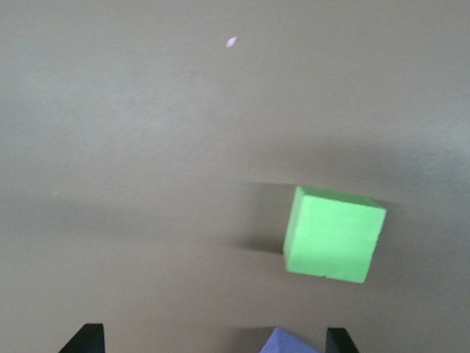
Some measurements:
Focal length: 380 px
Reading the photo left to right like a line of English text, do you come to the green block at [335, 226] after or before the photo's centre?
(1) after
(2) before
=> (1)
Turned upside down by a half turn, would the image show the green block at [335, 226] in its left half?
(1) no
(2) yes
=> (2)
